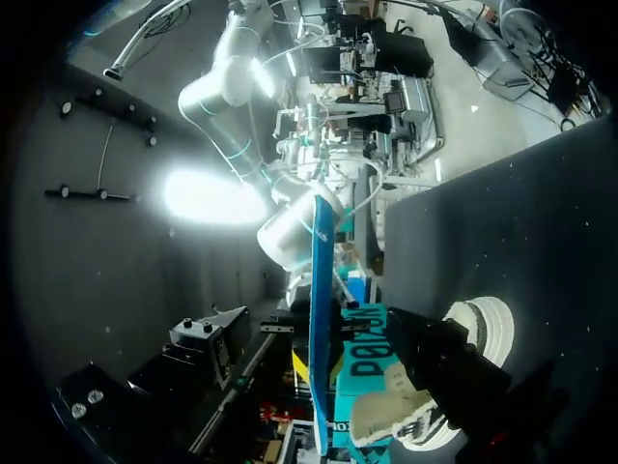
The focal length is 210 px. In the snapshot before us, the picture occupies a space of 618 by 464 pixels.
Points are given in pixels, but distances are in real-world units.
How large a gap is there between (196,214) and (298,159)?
5.783ft

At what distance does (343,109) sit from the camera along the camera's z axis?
1.75 m

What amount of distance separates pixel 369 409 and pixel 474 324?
0.16 m

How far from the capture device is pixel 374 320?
0.56 metres

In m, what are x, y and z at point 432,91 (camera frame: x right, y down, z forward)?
(1.043, -1.314, 1.248)

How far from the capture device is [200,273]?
245.3 cm

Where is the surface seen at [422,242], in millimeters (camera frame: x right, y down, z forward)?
(209, 8, 362)

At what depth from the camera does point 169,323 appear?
6.098 feet

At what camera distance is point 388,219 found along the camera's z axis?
664mm

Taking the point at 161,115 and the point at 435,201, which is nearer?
the point at 435,201

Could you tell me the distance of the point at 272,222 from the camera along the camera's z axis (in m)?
0.39

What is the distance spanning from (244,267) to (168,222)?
1.83 m

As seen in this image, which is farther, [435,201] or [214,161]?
[214,161]

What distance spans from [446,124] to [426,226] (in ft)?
4.81

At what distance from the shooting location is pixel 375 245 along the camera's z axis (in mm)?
1300

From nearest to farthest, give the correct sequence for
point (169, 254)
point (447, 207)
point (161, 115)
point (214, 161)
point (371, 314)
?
point (447, 207) → point (371, 314) → point (161, 115) → point (169, 254) → point (214, 161)

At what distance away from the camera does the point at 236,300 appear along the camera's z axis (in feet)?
10.73
